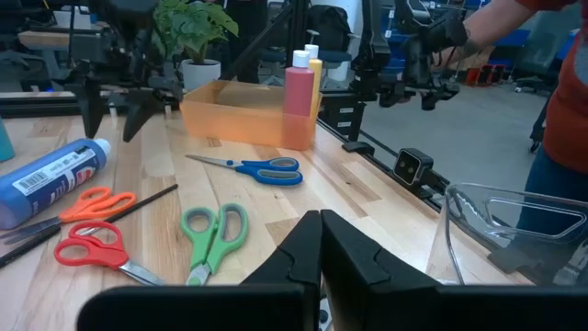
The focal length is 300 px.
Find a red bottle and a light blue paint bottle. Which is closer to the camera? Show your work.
Red bottle: pixel (299, 74), depth ≈ 48.2 cm
Light blue paint bottle: pixel (33, 187), depth ≈ 31.4 cm
Comparison: 31.4 < 48.2
Answer: light blue paint bottle
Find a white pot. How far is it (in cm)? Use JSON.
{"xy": [200, 74], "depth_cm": 73.2}
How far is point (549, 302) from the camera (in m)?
0.036
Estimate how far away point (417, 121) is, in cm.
329.2
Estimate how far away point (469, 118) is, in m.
3.557
